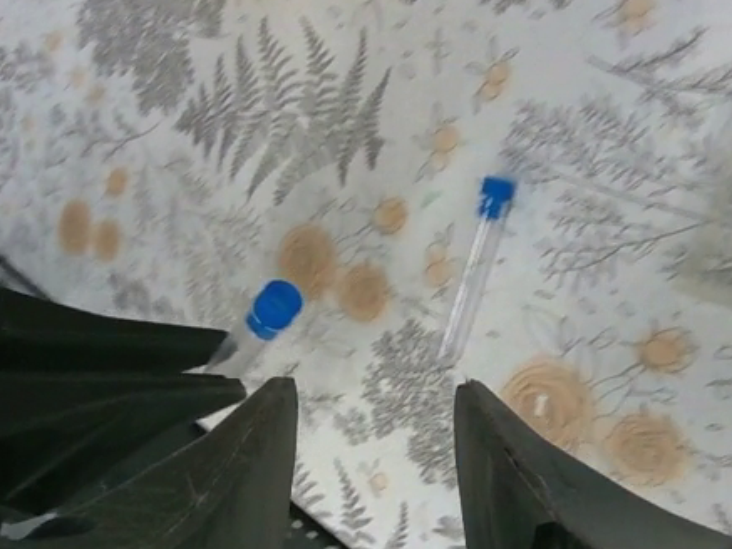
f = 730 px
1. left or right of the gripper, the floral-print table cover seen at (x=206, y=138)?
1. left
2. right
1. left
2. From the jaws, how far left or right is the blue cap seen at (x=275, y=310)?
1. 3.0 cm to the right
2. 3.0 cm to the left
2. 3.0 cm to the left
